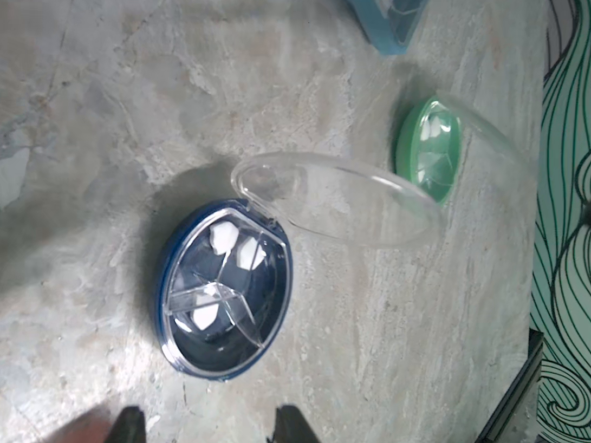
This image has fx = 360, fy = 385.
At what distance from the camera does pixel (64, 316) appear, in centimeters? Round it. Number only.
12

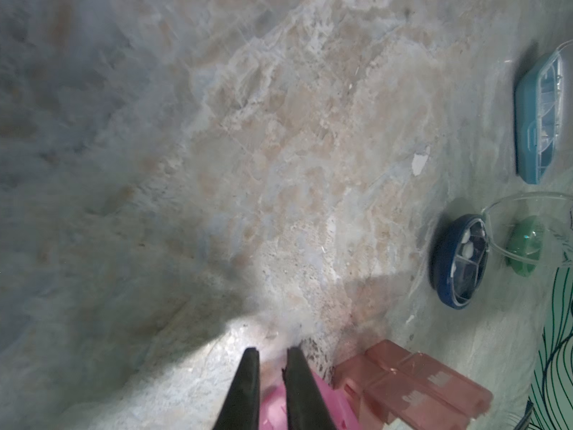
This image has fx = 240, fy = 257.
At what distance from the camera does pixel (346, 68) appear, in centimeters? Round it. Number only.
13

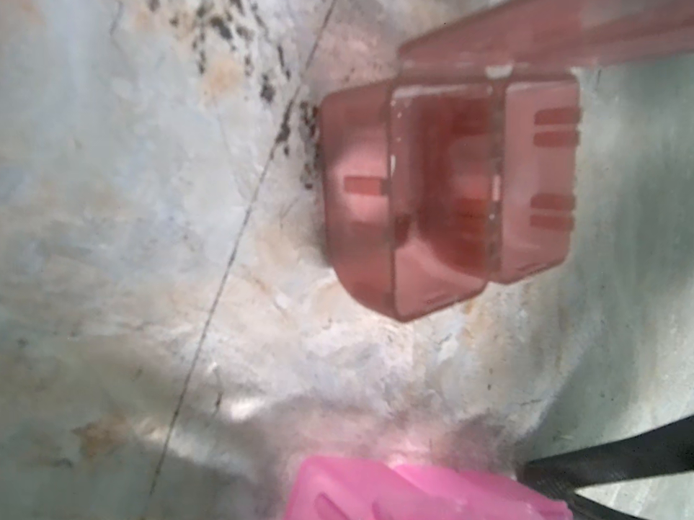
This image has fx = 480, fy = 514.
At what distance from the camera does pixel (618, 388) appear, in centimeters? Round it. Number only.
20

